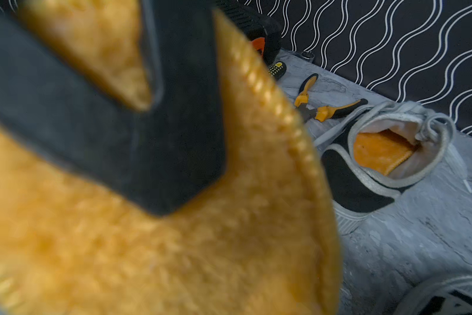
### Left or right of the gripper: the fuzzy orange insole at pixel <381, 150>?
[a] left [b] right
[b]

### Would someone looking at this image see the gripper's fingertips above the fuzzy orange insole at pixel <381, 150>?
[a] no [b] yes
[a]

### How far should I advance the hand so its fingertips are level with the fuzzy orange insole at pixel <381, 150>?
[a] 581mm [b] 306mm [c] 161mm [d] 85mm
[c]

